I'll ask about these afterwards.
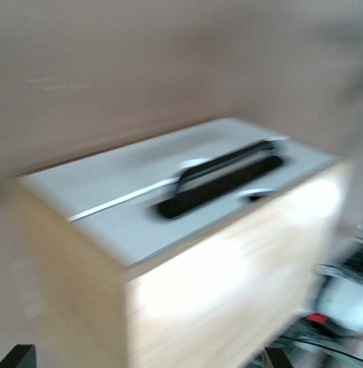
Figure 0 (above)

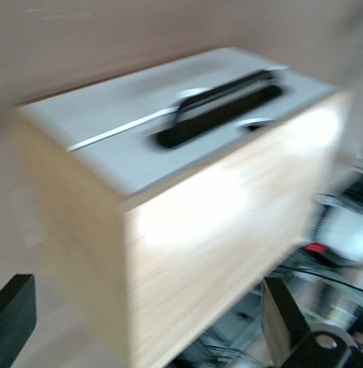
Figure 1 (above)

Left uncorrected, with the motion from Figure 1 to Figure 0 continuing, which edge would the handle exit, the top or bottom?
bottom
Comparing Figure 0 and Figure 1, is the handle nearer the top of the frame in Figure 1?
yes
